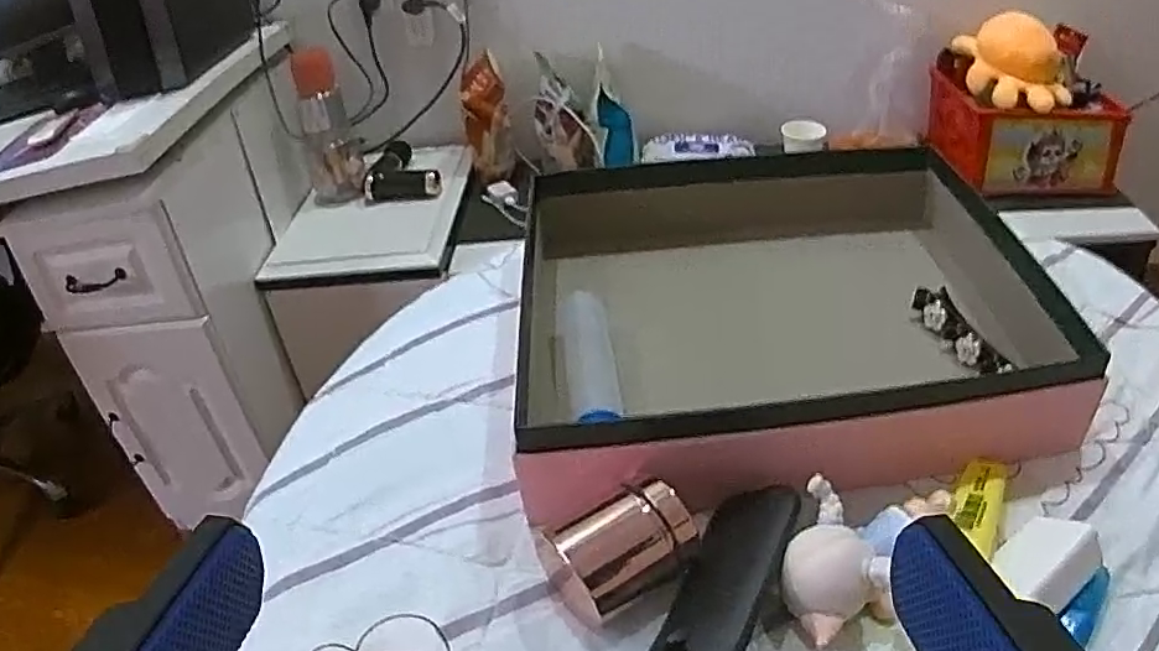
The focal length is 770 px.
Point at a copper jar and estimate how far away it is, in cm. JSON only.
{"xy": [620, 562], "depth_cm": 27.3}
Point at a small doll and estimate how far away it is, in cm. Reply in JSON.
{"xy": [825, 572], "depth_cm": 26.2}
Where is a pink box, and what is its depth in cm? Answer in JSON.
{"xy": [800, 444], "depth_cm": 30.8}
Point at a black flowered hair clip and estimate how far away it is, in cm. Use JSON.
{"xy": [955, 337], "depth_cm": 38.3}
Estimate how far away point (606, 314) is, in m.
0.45
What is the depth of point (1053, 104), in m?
1.00
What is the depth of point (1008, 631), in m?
0.07
